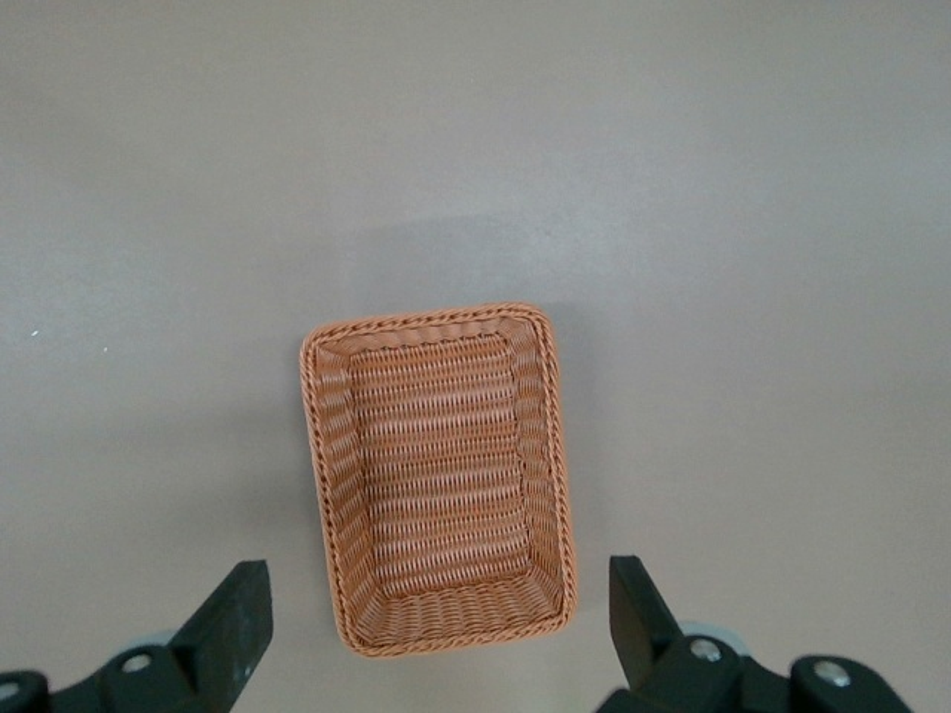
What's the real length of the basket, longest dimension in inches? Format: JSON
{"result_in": 13.2}
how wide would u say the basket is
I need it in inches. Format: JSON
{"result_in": 9.4}
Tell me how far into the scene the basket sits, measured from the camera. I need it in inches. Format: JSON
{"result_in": 24.1}
